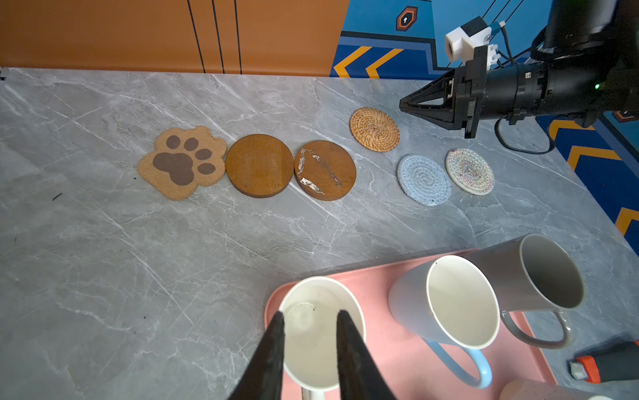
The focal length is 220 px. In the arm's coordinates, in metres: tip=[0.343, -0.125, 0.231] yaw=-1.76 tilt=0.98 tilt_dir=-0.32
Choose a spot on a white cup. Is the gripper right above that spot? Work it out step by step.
White cup: pixel (314, 302)
Going straight down, the gripper lands at: (274, 327)
Error right in the picture ≈ 0.046 m
Error up in the picture ≈ 0.026 m
Picture right, in the arm's axes = (cos(yaw), sin(yaw)) = (cos(-1.76), sin(-1.76)) = (-0.188, -0.982)
Picture up, in the arm's axes = (-sin(yaw), cos(yaw)) = (0.982, -0.188)
Move = error right × picture right + error up × picture up = 0.046 × (-0.188, -0.982) + 0.026 × (0.982, -0.188) = (0.017, -0.050) m
Goal = tip + move = (0.343, -0.125) + (0.017, -0.050) = (0.360, -0.175) m
Distance to move = √(0.017² + (-0.050)²) = 0.053 m
Lined up (within 0.02 m)? 0.053 ≥ 0.02, so no
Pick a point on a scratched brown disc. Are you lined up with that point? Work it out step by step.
Scratched brown disc: pixel (324, 165)
Going straight down, the gripper lands at: (274, 327)
Error right in the picture ≈ 0.068 m
Error up in the picture ≈ 0.228 m
Picture right, in the arm's axes = (cos(yaw), sin(yaw)) = (cos(-1.76), sin(-1.76)) = (-0.188, -0.982)
Picture up, in the arm's axes = (-sin(yaw), cos(yaw)) = (0.982, -0.188)
Move = error right × picture right + error up × picture up = 0.068 × (-0.188, -0.982) + 0.228 × (0.982, -0.188) = (0.211, -0.110) m
Goal = tip + move = (0.343, -0.125) + (0.211, -0.110) = (0.554, -0.235) m
Distance to move = √(0.211² + (-0.110)²) = 0.238 m
Lined up (within 0.02 m)? 0.238 ≥ 0.02, so no
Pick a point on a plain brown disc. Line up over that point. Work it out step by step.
Plain brown disc: pixel (258, 157)
Going straight down, the gripper lands at: (274, 327)
Error right in the picture ≈ -0.044 m
Error up in the picture ≈ 0.228 m
Picture right, in the arm's axes = (cos(yaw), sin(yaw)) = (cos(-1.76), sin(-1.76)) = (-0.188, -0.982)
Picture up, in the arm's axes = (-sin(yaw), cos(yaw)) = (0.982, -0.188)
Move = error right × picture right + error up × picture up = -0.044 × (-0.188, -0.982) + 0.228 × (0.982, -0.188) = (0.232, 0.000) m
Goal = tip + move = (0.343, -0.125) + (0.232, 0.000) = (0.575, -0.125) m
Distance to move = √(0.232² + 0.000²) = 0.232 m
Lined up before the move (within 0.02 m)? 0.232 ≥ 0.02, so no
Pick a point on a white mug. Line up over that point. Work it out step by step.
White mug: pixel (442, 300)
Going straight down, the gripper lands at: (274, 327)
Error right in the picture ≈ 0.212 m
Error up in the picture ≈ 0.026 m
Picture right, in the arm's axes = (cos(yaw), sin(yaw)) = (cos(-1.76), sin(-1.76)) = (-0.188, -0.982)
Picture up, in the arm's axes = (-sin(yaw), cos(yaw)) = (0.982, -0.188)
Move = error right × picture right + error up × picture up = 0.212 × (-0.188, -0.982) + 0.026 × (0.982, -0.188) = (-0.014, -0.213) m
Goal = tip + move = (0.343, -0.125) + (-0.014, -0.213) = (0.329, -0.338) m
Distance to move = √((-0.014)² + (-0.213)²) = 0.213 m
Lined up before the move (within 0.02 m)? 0.213 ≥ 0.02, so no
